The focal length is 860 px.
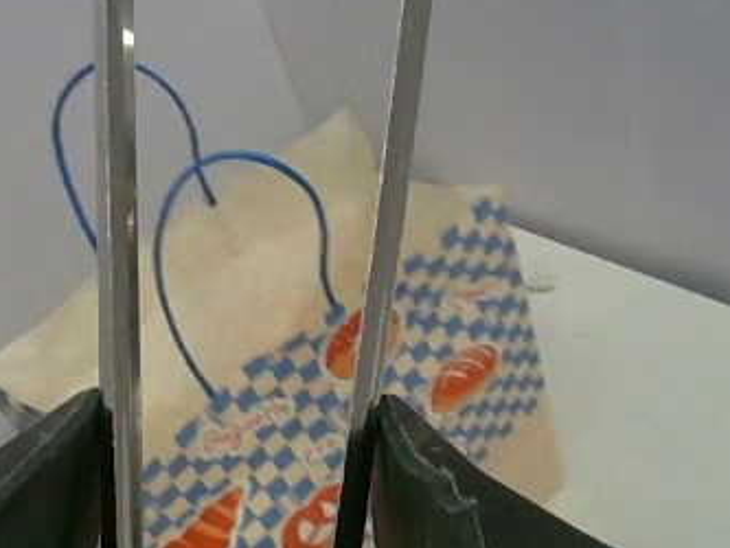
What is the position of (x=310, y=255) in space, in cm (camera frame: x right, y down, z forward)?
(-3.7, -1.2, 57.3)

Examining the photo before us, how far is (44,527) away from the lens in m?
0.10

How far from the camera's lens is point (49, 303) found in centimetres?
77.7

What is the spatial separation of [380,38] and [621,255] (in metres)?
0.28

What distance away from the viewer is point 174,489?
0.40 metres

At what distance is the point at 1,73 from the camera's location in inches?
26.69

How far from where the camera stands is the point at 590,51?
0.65m

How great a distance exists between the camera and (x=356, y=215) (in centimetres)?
57.2

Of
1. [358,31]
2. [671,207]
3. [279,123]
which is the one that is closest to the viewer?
[671,207]

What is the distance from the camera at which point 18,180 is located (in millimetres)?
718

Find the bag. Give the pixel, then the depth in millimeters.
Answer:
(321, 439), 449 millimeters

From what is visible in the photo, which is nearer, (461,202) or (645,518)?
(461,202)

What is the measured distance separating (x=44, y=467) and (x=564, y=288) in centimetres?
69.3

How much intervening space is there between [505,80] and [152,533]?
0.48 meters

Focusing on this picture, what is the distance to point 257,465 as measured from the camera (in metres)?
0.43

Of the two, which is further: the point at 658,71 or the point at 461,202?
the point at 658,71

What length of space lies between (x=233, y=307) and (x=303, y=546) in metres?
0.16

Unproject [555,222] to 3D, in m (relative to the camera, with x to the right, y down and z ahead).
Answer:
(0.171, -0.046, 0.807)
